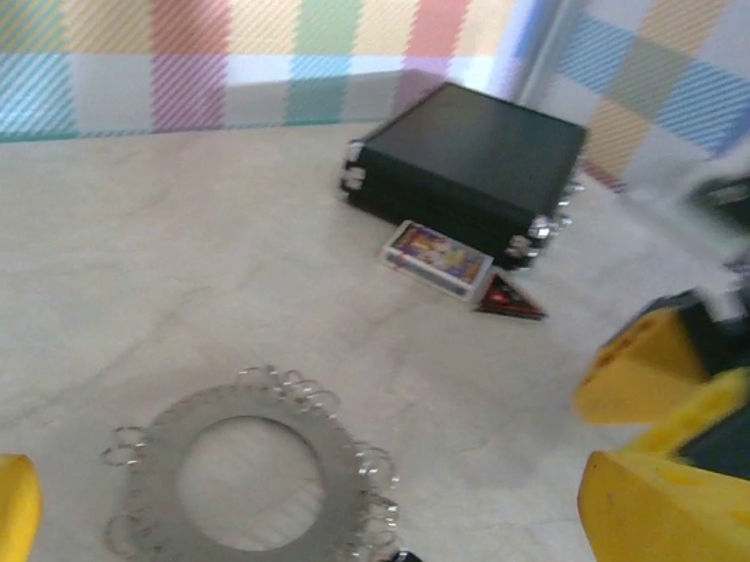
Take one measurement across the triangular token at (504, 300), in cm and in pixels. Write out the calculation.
True span ≈ 5.4 cm
Opposite edges: (484, 290), (540, 318)
Span in pixels = sqrt((540 - 484)^2 + (318 - 290)^2) = 63 px
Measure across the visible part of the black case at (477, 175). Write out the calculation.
True span ≈ 21.0 cm
Opposite edges: (364, 138), (565, 205)
Span in pixels = sqrt((565 - 364)^2 + (205 - 138)^2) = 212 px
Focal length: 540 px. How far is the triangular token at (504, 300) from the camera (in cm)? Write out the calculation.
Depth = focal length * true span / span in pixels = 540 * 5.4 / 63 = 46.3 cm
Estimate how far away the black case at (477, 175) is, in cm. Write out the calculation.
Depth = focal length * true span / span in pixels = 540 * 21.0 / 212 = 53.5 cm
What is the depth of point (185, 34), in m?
0.595
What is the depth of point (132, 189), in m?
0.527
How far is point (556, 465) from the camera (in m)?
0.362
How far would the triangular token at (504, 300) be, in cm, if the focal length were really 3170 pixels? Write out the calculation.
Depth = focal length * true span / span in pixels = 3170 * 5.4 / 63 = 271.7 cm
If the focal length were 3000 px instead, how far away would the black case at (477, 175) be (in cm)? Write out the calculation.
Depth = focal length * true span / span in pixels = 3000 * 21.0 / 212 = 297.2 cm
